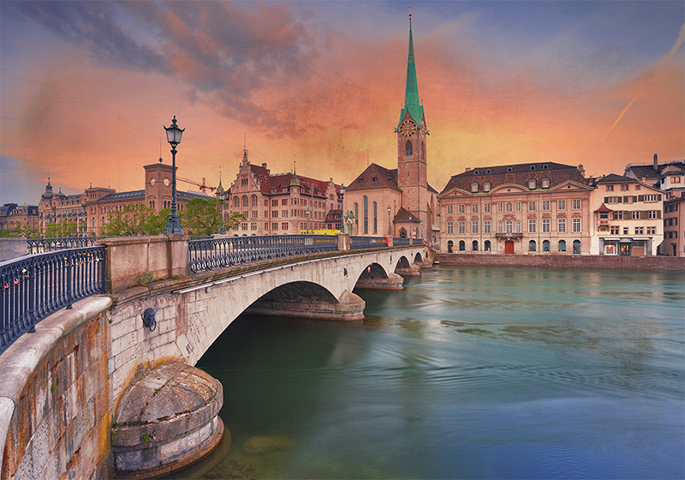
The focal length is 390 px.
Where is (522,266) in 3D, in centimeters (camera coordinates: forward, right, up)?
(6072, 2786, -404)

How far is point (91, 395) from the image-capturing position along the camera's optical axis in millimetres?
6258

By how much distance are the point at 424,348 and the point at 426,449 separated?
28.6 ft

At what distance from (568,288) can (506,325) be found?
778 inches

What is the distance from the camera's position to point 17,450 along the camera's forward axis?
3920mm

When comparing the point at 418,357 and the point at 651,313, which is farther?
the point at 651,313

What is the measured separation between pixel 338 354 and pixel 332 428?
6.50m

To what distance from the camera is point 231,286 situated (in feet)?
38.5

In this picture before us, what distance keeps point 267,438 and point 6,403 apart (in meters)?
7.75

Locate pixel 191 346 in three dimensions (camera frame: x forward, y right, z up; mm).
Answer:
(9789, -3767, -2657)

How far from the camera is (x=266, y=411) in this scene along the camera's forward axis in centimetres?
1167

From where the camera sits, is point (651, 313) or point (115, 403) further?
point (651, 313)

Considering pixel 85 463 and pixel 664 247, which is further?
pixel 664 247

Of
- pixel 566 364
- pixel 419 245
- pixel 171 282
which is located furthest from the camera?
pixel 419 245

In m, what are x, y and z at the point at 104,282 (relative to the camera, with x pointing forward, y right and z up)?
(6.96, -4.23, -0.75)

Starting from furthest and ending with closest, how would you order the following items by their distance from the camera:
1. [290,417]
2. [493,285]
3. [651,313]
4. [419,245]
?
[419,245] > [493,285] > [651,313] > [290,417]

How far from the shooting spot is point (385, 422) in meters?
11.2

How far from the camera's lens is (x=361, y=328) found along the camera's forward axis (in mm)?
21781

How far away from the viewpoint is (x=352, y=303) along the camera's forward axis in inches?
925

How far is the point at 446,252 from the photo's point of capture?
242 ft

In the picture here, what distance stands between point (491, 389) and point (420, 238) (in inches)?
2164

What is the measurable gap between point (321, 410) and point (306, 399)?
2.88 ft

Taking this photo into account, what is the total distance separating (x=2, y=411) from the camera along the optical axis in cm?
324
